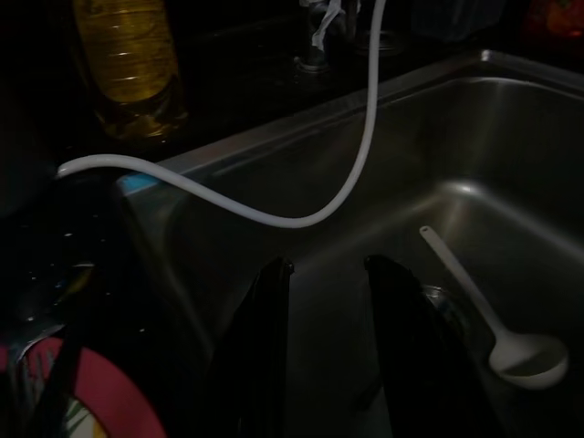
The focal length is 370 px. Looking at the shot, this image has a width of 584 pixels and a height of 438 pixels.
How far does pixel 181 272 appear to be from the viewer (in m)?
0.279

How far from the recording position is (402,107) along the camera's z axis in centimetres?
44.9

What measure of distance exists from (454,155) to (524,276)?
0.628ft

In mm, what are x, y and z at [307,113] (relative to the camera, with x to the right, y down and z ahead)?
(12, -110, 390)

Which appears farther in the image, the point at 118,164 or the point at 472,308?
the point at 472,308

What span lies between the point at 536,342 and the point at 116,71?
19.59 inches

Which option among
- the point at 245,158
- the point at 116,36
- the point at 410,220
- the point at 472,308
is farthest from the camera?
the point at 410,220

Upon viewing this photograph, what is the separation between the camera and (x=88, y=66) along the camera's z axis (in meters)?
0.301

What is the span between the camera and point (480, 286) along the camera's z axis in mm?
462

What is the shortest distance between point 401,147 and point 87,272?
1.306 feet

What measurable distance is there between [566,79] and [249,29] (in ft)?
1.257

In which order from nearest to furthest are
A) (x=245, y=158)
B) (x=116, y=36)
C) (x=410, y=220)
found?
1. (x=116, y=36)
2. (x=245, y=158)
3. (x=410, y=220)

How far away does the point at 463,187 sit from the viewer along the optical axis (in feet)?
1.833

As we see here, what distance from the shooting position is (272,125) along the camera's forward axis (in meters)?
0.373

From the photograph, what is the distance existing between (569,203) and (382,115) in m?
0.276

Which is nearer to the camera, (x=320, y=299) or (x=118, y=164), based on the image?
(x=118, y=164)

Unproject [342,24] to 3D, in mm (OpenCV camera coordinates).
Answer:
(45, -187, 356)

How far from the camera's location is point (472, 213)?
54.6cm

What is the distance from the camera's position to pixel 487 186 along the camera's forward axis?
546 millimetres

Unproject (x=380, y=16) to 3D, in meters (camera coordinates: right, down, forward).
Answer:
(0.084, -0.202, 0.369)

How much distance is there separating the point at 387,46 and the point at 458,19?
11.0 centimetres

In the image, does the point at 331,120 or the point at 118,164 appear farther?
the point at 331,120

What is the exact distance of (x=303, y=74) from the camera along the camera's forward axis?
419 mm
